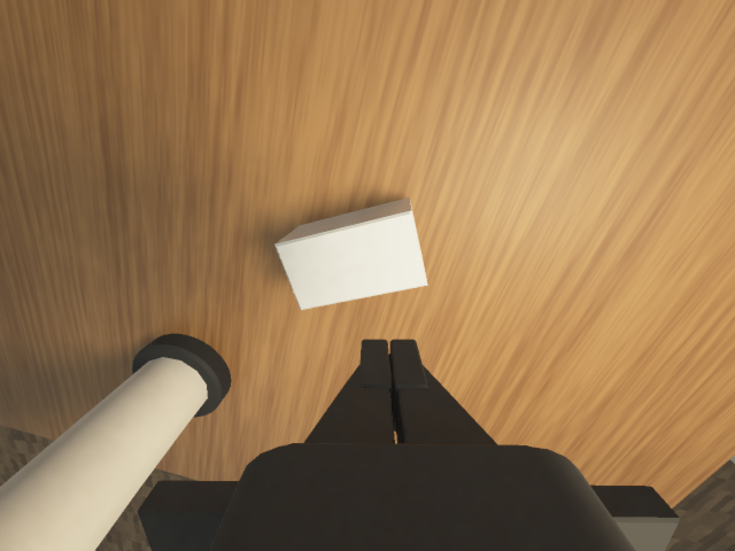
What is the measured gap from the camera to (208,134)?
0.211 meters

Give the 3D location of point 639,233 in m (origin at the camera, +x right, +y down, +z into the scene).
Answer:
(0.188, -0.029, 0.206)

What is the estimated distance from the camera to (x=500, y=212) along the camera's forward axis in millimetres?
211

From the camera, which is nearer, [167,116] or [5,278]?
[167,116]

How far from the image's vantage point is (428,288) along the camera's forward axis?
239mm

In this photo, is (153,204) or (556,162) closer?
(556,162)

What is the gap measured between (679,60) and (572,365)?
8.49 inches

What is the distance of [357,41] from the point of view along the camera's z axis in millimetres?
181

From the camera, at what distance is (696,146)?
0.183 metres

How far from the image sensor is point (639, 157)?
0.189 m

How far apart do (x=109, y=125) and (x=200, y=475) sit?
1.283ft

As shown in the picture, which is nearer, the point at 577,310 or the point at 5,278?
the point at 577,310

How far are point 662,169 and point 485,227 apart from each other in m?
0.111

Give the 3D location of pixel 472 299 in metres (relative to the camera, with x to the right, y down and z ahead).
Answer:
(0.084, 0.019, 0.238)

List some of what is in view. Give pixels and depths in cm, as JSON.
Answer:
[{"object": "block", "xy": [354, 255], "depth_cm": 17.8}]

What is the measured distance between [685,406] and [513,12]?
0.337 meters

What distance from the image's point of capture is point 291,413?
0.311 meters

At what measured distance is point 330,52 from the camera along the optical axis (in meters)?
0.184
